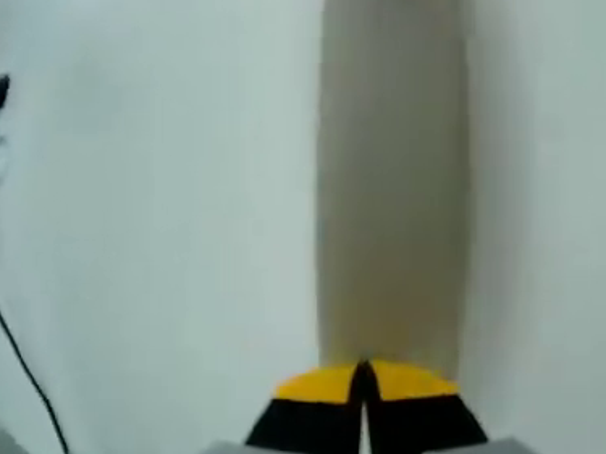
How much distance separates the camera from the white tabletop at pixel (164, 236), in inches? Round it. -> 7
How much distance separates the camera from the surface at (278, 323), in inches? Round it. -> 6
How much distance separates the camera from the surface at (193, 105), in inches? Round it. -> 6
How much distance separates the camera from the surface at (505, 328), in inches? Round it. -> 5
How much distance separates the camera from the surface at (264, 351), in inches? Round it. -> 6
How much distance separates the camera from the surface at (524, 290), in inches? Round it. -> 5
